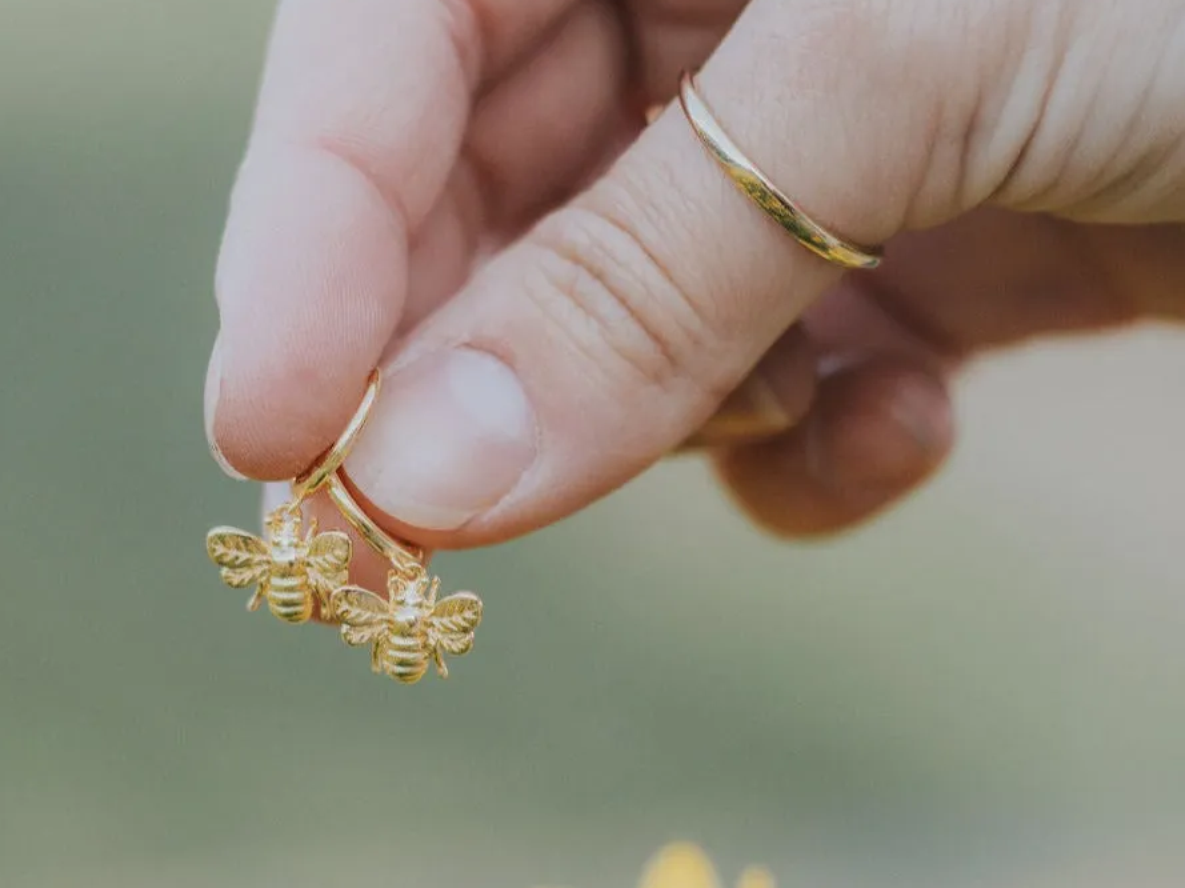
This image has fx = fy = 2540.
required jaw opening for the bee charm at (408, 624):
1.1 centimeters
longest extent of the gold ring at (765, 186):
1.9 centimeters
